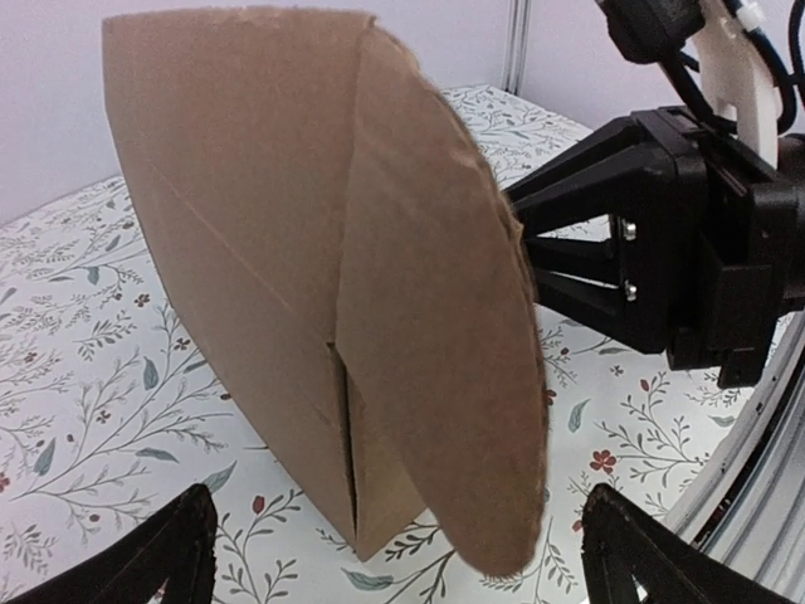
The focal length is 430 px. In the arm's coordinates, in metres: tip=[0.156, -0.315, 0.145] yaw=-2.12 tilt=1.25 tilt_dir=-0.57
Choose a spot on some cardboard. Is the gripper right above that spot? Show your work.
Cardboard: at (331, 229)
Going straight down, the gripper lands at: (389, 591)
Error right in the image ~ -0.013 m
Error up in the image ~ 0.026 m
Image right, in the arm's axes = (cos(yaw), sin(yaw)) = (cos(-2.12), sin(-2.12)) = (-0.522, -0.853)
Image up, in the arm's axes = (-sin(yaw), cos(yaw)) = (0.853, -0.522)
Move = error right * image right + error up * image up = -0.013 * (-0.522, -0.853) + 0.026 * (0.853, -0.522) = (0.029, -0.002) m
Goal = tip + move = (0.156, -0.315) + (0.029, -0.002) = (0.185, -0.317) m
Length of the move = sqrt(0.029**2 + (-0.002)**2) = 0.029 m
Lined up (within 0.02 m)? 0.029 >= 0.02, so no
